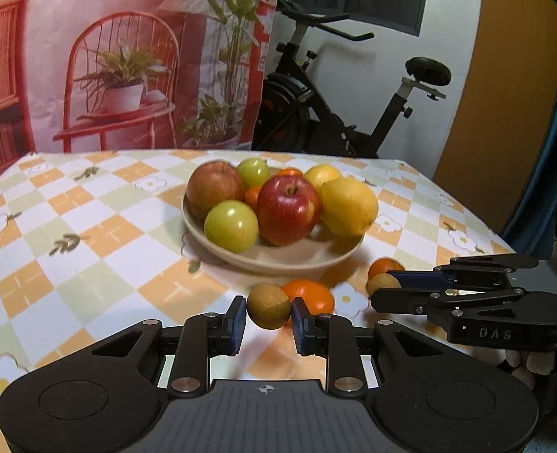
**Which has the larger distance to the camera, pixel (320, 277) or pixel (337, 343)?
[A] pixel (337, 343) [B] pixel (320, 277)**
B

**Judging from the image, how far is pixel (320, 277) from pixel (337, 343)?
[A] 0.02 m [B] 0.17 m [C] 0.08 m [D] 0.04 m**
B

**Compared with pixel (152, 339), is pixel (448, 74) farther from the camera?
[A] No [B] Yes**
B

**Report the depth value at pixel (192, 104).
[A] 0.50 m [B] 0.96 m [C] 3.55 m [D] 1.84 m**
B

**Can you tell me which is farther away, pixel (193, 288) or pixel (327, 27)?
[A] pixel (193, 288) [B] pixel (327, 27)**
B

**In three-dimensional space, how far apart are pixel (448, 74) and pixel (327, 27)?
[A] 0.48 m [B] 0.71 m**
B

